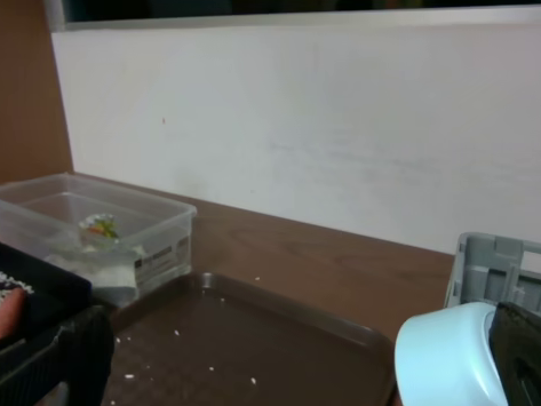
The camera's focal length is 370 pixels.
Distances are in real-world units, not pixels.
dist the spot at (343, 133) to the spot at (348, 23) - 17.4 cm
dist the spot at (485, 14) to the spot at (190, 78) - 54.0 cm
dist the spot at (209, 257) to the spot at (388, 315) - 28.3 cm
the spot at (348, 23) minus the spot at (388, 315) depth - 12.8 cm
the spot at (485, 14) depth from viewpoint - 48.1 cm
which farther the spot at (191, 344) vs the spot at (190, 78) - The spot at (190, 78)
